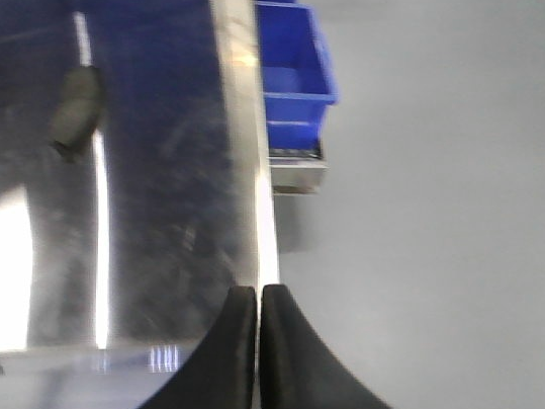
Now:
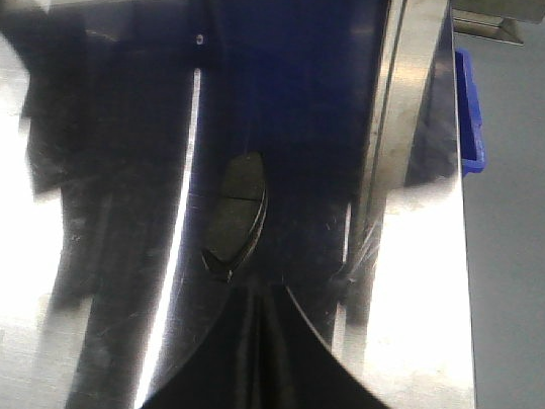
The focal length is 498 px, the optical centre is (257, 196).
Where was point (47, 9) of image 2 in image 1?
out of view
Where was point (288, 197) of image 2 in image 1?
[120, 96]
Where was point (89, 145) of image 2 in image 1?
out of view
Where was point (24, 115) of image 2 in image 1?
out of view
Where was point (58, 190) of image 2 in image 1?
out of view
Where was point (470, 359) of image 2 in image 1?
[261, 172]
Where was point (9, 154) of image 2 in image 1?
out of view
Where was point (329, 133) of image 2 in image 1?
[151, 47]
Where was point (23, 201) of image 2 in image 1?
out of view
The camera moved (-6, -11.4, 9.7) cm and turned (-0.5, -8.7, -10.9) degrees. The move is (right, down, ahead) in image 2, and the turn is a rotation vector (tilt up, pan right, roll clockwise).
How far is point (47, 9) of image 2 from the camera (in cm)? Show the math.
In image 1: out of view, so can't triangulate
Depth ≈ 56.0 cm
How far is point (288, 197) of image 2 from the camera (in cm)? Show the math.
In image 1: (120, 96)
Lens distortion: small
With the camera's turn undone = (120, 96) rotated by (0.5, 8.7, 10.9) degrees = (219, 78)
Disparity in y = 78 − 197 = -119 px
Pixels from centre = 78 − 196 = -118 px
Depth = (focal length × move down − pixels from centre × move ahead) / disparity = (498 × (-11.4) − (-118) × 9.7) / (-119) = (-5677.2 − (-1144.6)) / (-119) = -4532.6 / (-119) = 38.1 cm
